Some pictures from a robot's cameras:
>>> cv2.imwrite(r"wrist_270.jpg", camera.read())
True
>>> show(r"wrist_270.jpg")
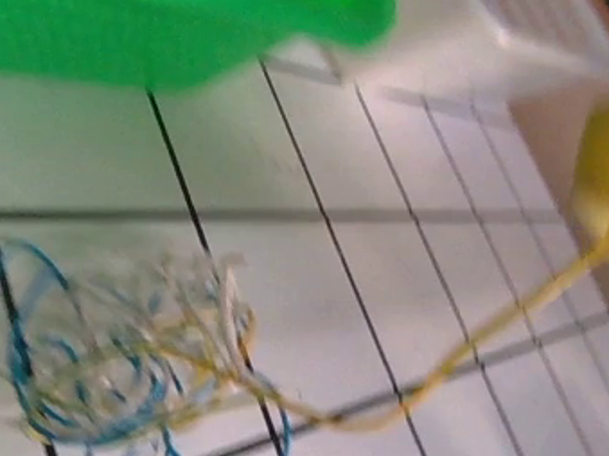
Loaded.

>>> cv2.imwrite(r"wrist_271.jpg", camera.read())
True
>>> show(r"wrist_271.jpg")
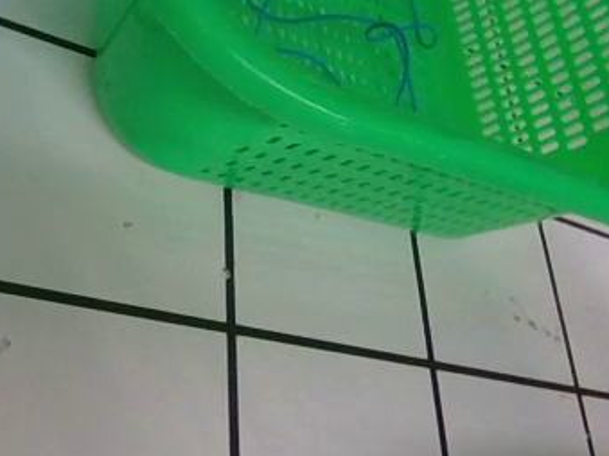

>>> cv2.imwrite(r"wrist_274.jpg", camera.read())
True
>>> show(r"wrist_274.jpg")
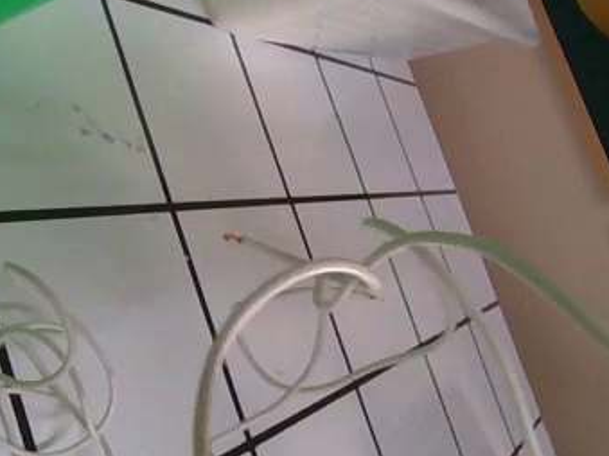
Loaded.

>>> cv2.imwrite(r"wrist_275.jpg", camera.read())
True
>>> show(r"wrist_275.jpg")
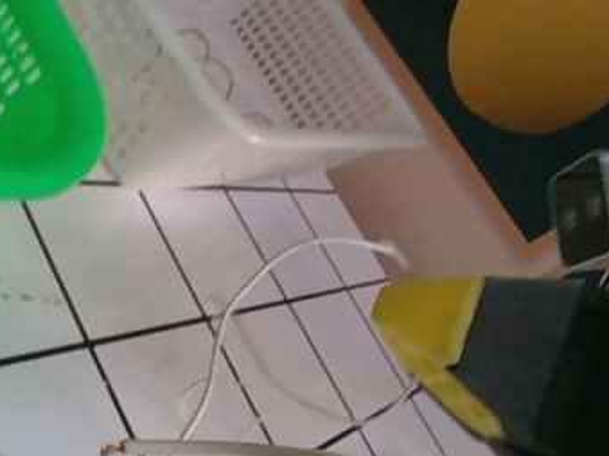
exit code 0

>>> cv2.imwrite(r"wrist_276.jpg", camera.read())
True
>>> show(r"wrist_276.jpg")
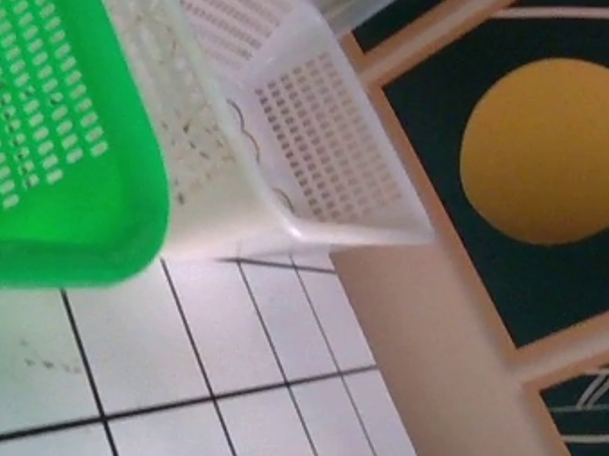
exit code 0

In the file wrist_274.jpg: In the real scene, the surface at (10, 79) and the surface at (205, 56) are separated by 13.4 cm, point to point.
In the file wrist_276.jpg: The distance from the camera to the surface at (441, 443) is 71.8 cm.
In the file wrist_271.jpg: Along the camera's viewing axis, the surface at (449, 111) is 37.8 cm out.
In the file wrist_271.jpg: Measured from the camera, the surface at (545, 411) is 34.1 cm away.
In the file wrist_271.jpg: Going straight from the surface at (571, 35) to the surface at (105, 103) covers 23.0 cm.
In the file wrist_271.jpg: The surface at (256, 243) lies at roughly 27.5 cm from the camera.
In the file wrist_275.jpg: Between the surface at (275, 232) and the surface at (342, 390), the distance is 13.6 cm.
